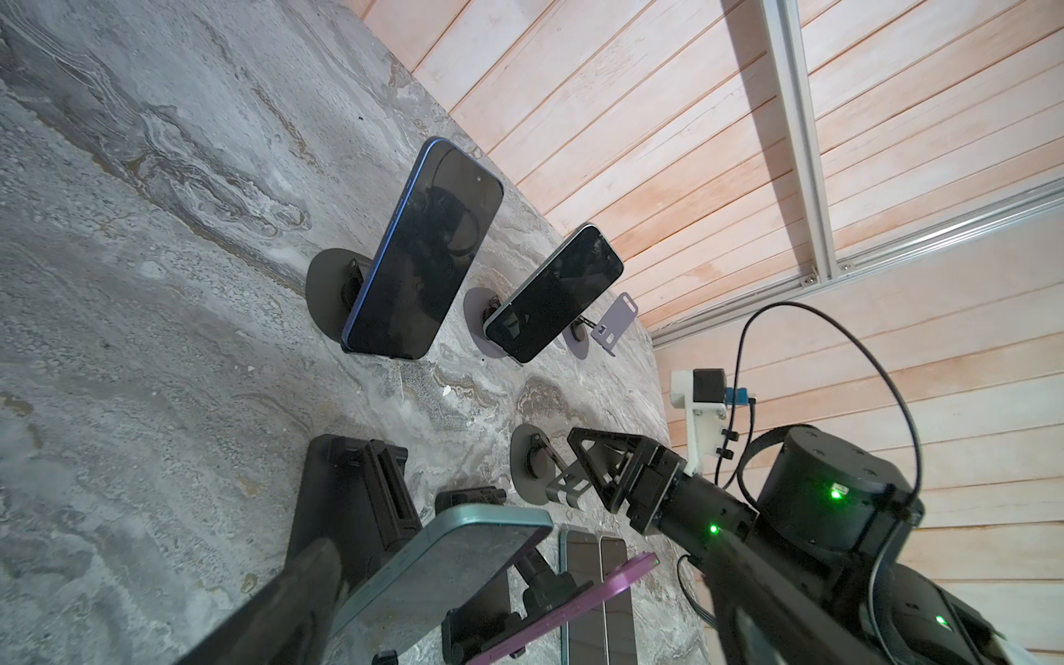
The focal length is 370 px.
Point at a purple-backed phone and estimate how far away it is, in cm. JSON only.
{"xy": [629, 571], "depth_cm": 21.7}
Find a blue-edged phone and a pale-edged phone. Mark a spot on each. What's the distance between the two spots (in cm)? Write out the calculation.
Blue-edged phone: pixel (452, 195), depth ~ 24.2 cm
Pale-edged phone: pixel (582, 269), depth ~ 35.0 cm
Gap across the image ~ 10.5 cm
Depth gap = 35.0 - 24.2 = 10.8 cm
Distance = sqrt(gap across the image**2 + depth gap**2) = sqrt(10.5**2 + 10.8**2) = 15.1 cm
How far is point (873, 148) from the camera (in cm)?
56.0
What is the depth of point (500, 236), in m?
0.503
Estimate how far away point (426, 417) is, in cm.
32.2
